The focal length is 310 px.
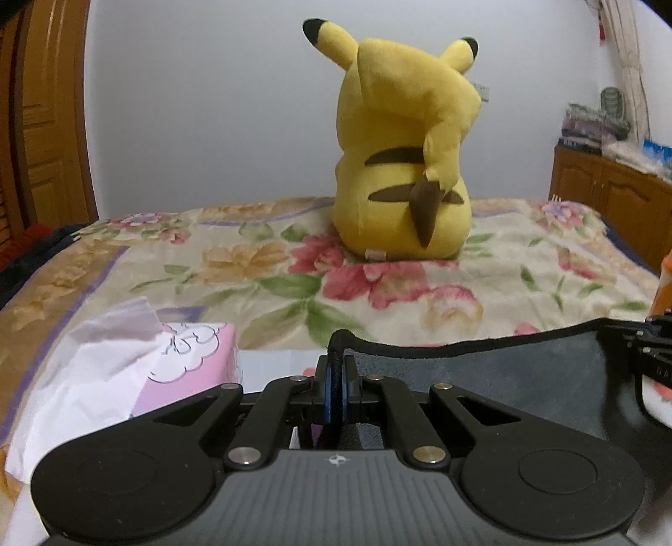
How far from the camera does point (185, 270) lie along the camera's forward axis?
0.46m

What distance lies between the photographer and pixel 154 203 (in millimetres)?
1362

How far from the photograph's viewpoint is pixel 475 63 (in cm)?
115.0

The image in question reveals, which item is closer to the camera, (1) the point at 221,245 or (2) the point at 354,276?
(2) the point at 354,276

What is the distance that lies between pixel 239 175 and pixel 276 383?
4.799 feet

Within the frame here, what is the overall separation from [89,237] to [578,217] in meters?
1.26

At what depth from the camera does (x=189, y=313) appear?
0.36m

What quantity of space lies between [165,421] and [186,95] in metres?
1.56

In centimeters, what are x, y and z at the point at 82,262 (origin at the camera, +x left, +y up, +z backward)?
(45.2, 5.1, -40.7)

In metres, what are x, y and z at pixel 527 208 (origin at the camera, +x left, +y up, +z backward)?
(-0.530, 0.233, -0.748)

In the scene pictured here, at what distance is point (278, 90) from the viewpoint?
1.18m

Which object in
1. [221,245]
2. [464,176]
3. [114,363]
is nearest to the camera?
[114,363]

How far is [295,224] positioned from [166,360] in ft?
1.56

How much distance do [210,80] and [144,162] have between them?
1.713 feet

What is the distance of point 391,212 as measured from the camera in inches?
17.10

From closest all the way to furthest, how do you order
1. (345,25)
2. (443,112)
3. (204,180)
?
(443,112), (345,25), (204,180)

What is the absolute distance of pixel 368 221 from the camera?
1.479 ft

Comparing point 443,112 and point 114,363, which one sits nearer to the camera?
point 114,363

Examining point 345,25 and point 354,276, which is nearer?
point 354,276

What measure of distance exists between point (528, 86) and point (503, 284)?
61.18 inches

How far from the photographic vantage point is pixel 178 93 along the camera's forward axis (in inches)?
43.20

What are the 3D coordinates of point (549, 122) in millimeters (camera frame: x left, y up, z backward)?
(-1207, 974, -1297)

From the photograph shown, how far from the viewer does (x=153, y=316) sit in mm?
177
